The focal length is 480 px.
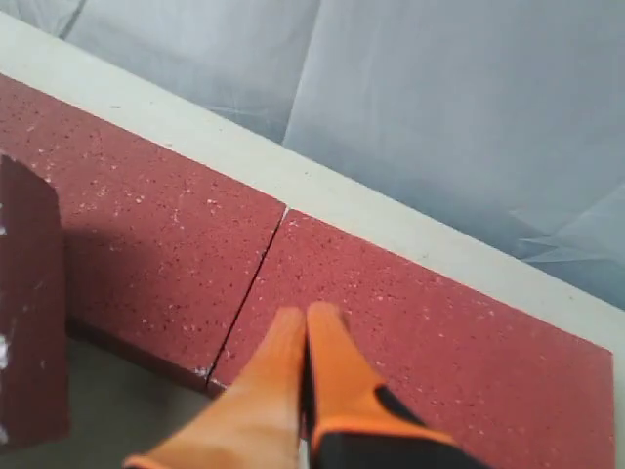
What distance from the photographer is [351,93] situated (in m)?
0.379

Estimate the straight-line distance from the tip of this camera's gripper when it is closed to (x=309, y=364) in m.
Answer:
0.025

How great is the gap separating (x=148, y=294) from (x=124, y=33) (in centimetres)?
27.0

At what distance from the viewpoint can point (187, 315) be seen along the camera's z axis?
0.259 meters

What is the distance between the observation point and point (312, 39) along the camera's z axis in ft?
1.161

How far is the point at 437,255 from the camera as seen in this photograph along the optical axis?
1.233ft

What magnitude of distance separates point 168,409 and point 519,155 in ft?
0.971

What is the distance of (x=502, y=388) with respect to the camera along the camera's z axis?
0.286m

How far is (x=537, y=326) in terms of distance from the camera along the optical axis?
0.314m

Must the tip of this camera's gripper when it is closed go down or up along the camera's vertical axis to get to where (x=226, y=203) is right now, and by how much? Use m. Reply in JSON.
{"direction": "up", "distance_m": 0.038}

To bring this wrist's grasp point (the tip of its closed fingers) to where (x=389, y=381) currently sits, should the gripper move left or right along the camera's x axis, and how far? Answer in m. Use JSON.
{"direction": "right", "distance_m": 0.044}

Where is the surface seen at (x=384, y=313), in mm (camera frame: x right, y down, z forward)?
(44, 59, 289)

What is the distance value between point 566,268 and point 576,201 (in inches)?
3.48

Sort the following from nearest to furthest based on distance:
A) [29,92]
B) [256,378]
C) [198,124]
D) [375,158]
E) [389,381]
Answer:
[256,378]
[389,381]
[29,92]
[198,124]
[375,158]

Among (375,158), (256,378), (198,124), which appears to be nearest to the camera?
(256,378)

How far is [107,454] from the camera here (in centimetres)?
24.0

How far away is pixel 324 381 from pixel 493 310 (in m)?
0.259

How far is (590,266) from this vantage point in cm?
42.8

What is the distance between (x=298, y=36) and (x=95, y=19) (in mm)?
193

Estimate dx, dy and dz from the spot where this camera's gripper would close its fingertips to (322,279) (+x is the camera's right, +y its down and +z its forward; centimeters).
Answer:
(0.8, 0.8, 16.9)

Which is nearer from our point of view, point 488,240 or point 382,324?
point 382,324

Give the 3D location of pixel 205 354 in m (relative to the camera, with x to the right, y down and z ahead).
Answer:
(-0.055, 0.073, 0.252)

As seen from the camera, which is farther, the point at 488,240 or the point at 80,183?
the point at 488,240

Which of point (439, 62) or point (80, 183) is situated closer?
point (80, 183)

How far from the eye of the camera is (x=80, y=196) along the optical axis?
276 millimetres

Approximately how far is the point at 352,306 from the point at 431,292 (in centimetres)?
5.5

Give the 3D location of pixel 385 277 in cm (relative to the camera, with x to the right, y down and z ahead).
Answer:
(4.7, 3.9, 30.2)
